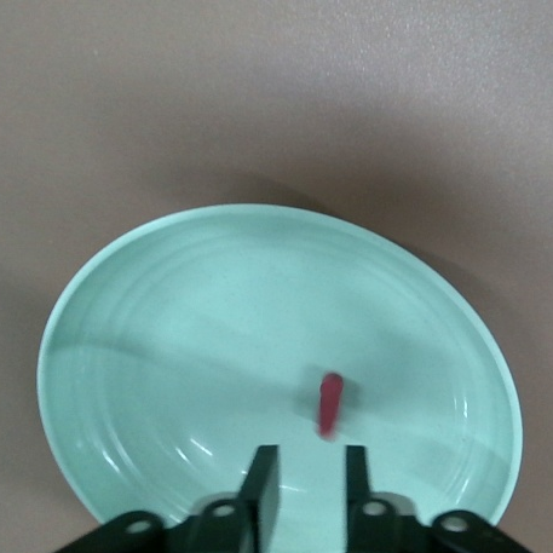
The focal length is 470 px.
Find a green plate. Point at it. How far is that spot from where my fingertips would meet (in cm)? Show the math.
Where the fingertips would meet: pixel (309, 473), depth ≈ 16.4 cm
Green plate: pixel (191, 344), depth ≈ 20.1 cm
Forward = object depth - fingertip depth = 20.1 - 16.4 = 3.7 cm
Right of the fingertips ≈ -5.3 cm
Down from the fingertips ≈ -4.1 cm
Distance = sqrt(forward^2 + right^2 + down^2) = sqrt(3.7^2 + (-5.3)^2 + (-4.1)^2) = 7.7 cm
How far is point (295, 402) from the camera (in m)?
0.207
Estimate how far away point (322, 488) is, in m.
0.223
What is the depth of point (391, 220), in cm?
17.8
